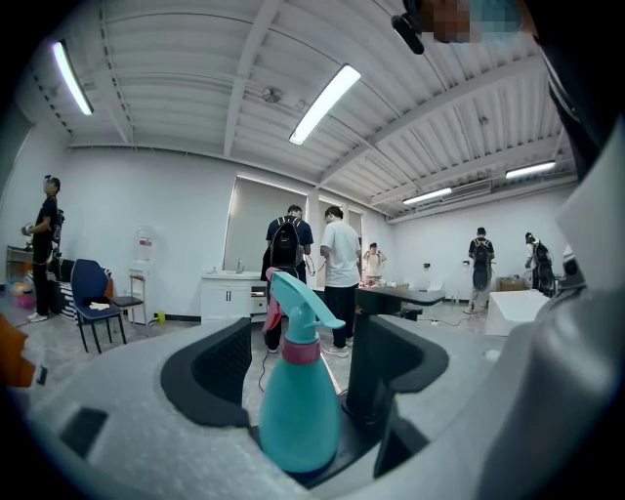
Query: What's the 3D distance the spot at pixel 293,271 to the spot at pixel 364,199?
A: 11.4 feet
B: 45.5 feet
C: 90.7 feet
D: 22.8 feet
Result: A
Query: Along the viewing direction, how far away is the spot at pixel 279,180?
A: 4.7 feet
B: 9.5 feet
C: 6.7 feet
Result: B
Query: How far away does the spot at pixel 320,209 sit from the point where this was shot?
A: 6.0 feet
B: 11.5 feet
C: 3.1 feet
Result: B
